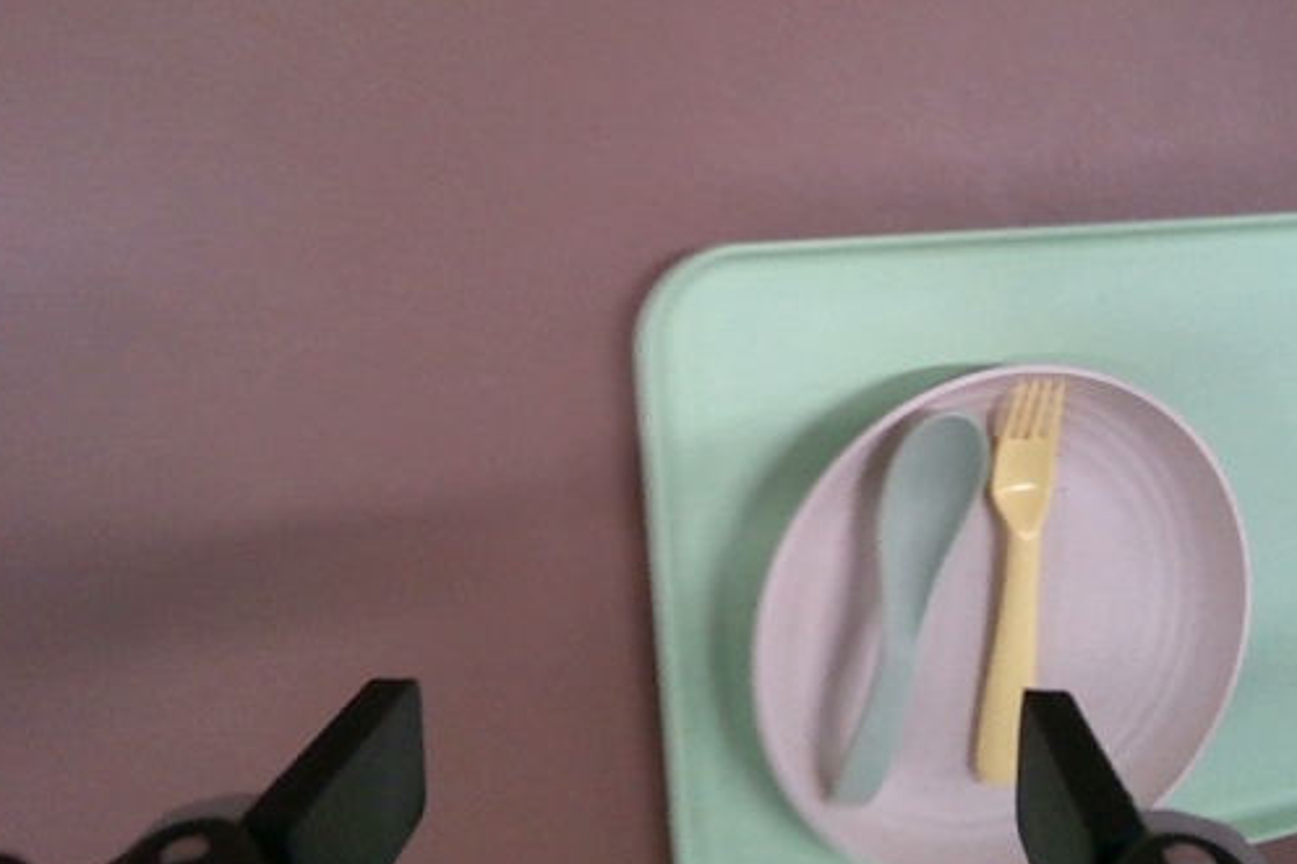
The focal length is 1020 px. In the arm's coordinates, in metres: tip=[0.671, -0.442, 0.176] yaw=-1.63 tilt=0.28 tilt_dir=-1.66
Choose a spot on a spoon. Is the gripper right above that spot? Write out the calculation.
Spoon: pixel (938, 471)
Spot straight below the gripper: (603, 502)
Offset right in the picture ~ 0.112 m
Offset up in the picture ~ 0.007 m
Picture right, in the arm's axes = (cos(yaw), sin(yaw)) = (cos(-1.63), sin(-1.63)) = (-0.059, -0.998)
Picture up, in the arm's axes = (-sin(yaw), cos(yaw)) = (0.998, -0.059)
Move = offset right * picture right + offset up * picture up = 0.112 * (-0.059, -0.998) + 0.007 * (0.998, -0.059) = (0.000, -0.112) m
Goal = tip + move = (0.671, -0.442) + (0.000, -0.112) = (0.671, -0.554) m
Distance to move = sqrt(0.000**2 + (-0.112)**2) = 0.112 m
Lined up (within 0.02 m)? 0.112 >= 0.02, so no
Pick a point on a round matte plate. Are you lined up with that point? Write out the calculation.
Round matte plate: pixel (1146, 546)
Spot straight below the gripper: (603, 502)
Offset right in the picture ~ 0.201 m
Offset up in the picture ~ -0.030 m
Picture right, in the arm's axes = (cos(yaw), sin(yaw)) = (cos(-1.63), sin(-1.63)) = (-0.059, -0.998)
Picture up, in the arm's axes = (-sin(yaw), cos(yaw)) = (0.998, -0.059)
Move = offset right * picture right + offset up * picture up = 0.201 * (-0.059, -0.998) + (-0.030) * (0.998, -0.059) = (-0.042, -0.199) m
Goal = tip + move = (0.671, -0.442) + (-0.042, -0.199) = (0.629, -0.641) m
Distance to move = sqrt((-0.042)**2 + (-0.199)**2) = 0.203 m
Lined up (within 0.02 m)? 0.203 >= 0.02, so no
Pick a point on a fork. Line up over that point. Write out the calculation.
Fork: pixel (1029, 418)
Spot straight below the gripper: (603, 502)
Offset right in the picture ~ 0.146 m
Offset up in the picture ~ 0.023 m
Picture right, in the arm's axes = (cos(yaw), sin(yaw)) = (cos(-1.63), sin(-1.63)) = (-0.059, -0.998)
Picture up, in the arm's axes = (-sin(yaw), cos(yaw)) = (0.998, -0.059)
Move = offset right * picture right + offset up * picture up = 0.146 * (-0.059, -0.998) + 0.023 * (0.998, -0.059) = (0.014, -0.147) m
Goal = tip + move = (0.671, -0.442) + (0.014, -0.147) = (0.685, -0.589) m
Distance to move = sqrt(0.014**2 + (-0.147)**2) = 0.148 m
Lined up to begin with (within 0.02 m)? 0.148 >= 0.02, so no
